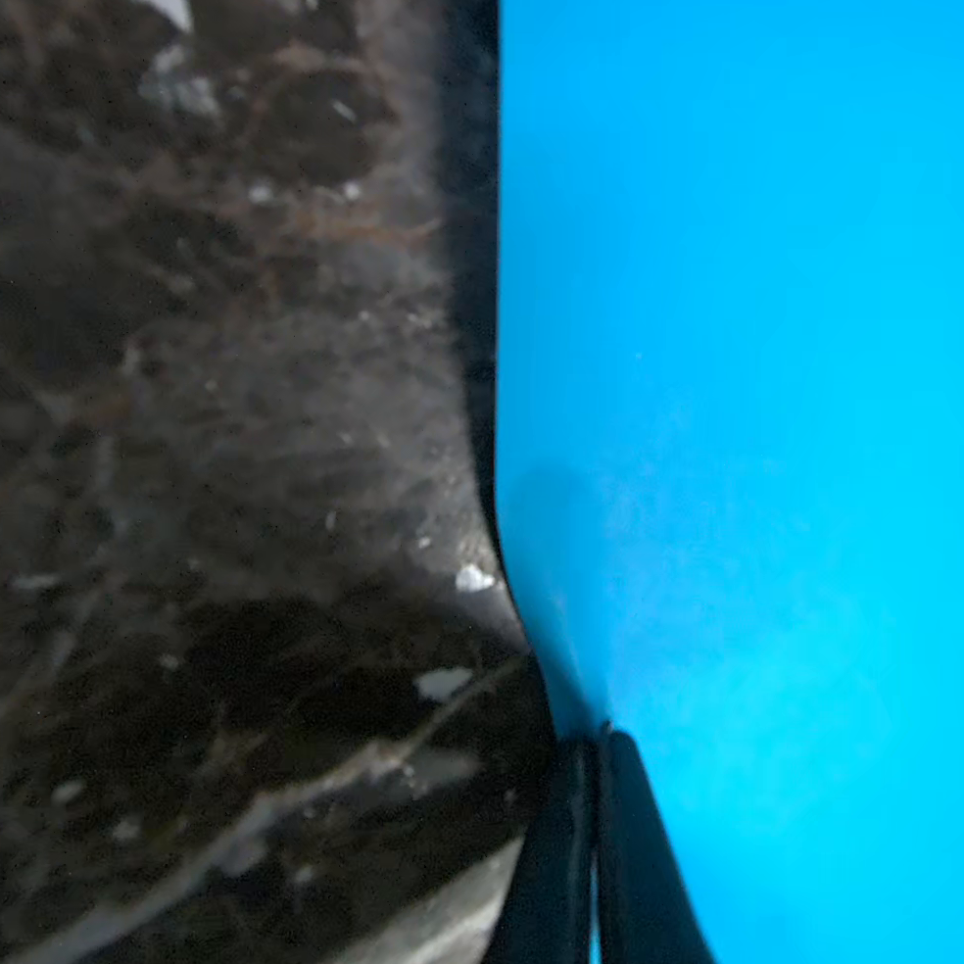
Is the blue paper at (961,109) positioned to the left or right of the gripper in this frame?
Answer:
Right.
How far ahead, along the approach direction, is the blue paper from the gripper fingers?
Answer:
Roughly 1.0 inches.
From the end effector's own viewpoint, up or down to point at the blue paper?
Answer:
Up.
